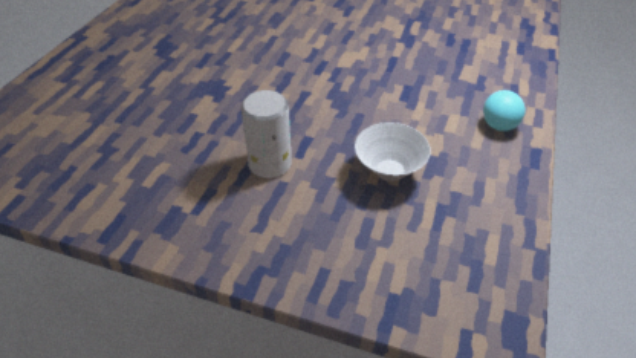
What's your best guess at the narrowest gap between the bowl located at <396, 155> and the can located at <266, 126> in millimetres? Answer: 96
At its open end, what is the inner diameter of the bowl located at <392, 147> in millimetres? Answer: 109
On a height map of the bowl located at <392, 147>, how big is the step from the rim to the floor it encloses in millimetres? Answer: 48
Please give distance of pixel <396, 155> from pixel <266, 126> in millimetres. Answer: 217
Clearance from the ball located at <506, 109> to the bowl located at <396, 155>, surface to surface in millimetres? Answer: 137
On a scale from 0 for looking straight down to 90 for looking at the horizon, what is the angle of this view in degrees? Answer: 43
